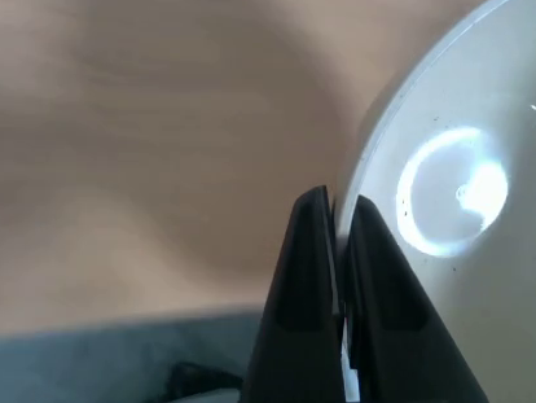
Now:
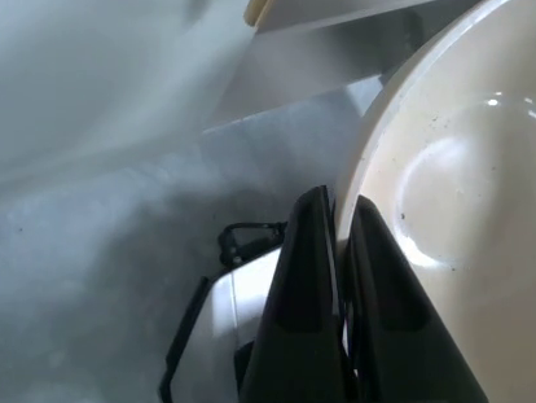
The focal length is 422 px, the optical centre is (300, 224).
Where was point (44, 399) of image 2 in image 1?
out of view
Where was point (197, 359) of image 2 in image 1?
out of view
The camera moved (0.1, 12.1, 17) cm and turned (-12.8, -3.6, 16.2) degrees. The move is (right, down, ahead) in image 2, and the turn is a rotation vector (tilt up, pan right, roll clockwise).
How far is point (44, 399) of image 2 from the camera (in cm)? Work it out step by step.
Match in image 1: out of view, so can't triangulate
Estimated depth ≈ 66.3 cm
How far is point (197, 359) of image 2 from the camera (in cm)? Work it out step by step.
Match in image 1: out of view, so can't triangulate
Estimated depth ≈ 53.2 cm
